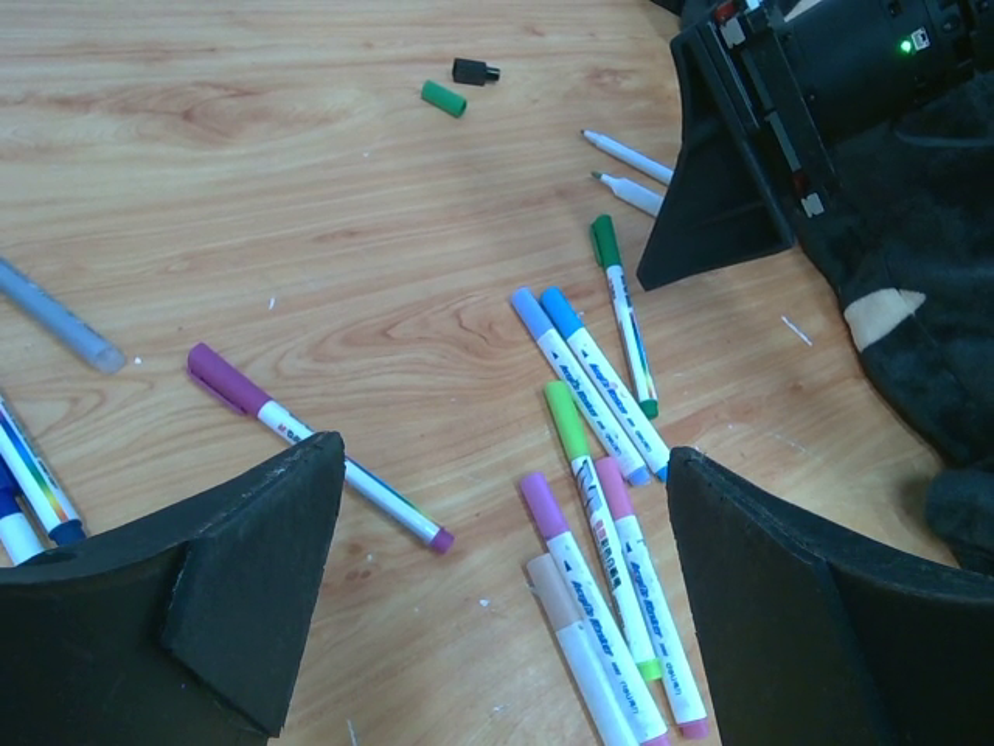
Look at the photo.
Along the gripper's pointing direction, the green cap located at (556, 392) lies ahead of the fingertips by 11.0 centimetres.
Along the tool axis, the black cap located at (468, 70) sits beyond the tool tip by 35.9 centimetres.
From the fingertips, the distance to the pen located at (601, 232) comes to 26.1 centimetres.
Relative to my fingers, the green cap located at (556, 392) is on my right.
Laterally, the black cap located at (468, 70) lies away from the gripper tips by 3.5 centimetres to the left.
